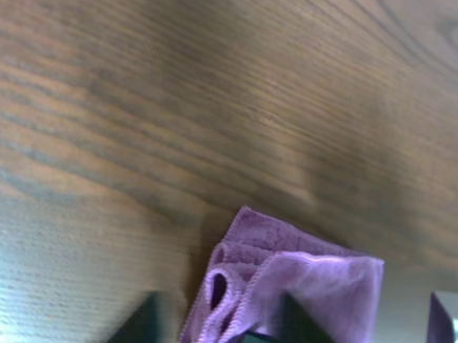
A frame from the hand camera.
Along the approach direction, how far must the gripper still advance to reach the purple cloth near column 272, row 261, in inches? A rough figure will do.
Approximately 3 in
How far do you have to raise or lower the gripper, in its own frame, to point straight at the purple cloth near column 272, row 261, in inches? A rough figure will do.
2 in down
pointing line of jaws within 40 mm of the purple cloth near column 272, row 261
No
